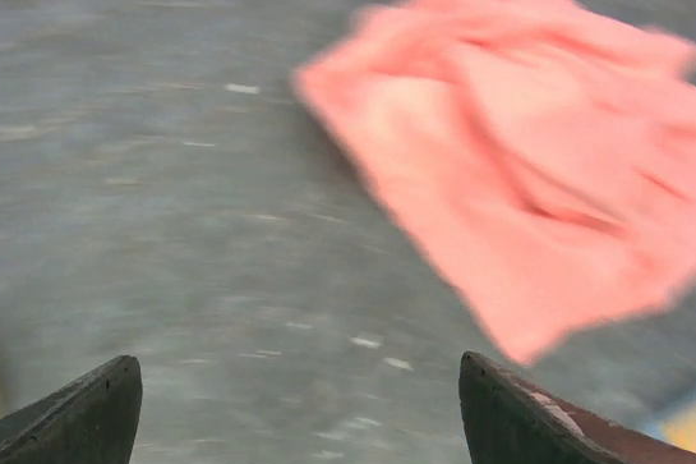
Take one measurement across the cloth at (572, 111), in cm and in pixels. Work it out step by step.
Real size ≈ 23.2 cm
Edge pixels: (415, 242), (667, 33)
Size in pixels = √((667 − 415)² + (242 − 33)²) = 327 px
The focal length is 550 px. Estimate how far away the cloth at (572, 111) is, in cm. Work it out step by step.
Depth = focal length × real size / size in pixels = 550 × 23.2 / 327 = 39.0 cm
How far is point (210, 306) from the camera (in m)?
0.36
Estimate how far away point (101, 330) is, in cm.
34.5
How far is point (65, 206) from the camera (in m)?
0.36
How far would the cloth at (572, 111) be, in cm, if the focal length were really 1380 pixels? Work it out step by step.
Depth = focal length × real size / size in pixels = 1380 × 23.2 / 327 = 97.9 cm
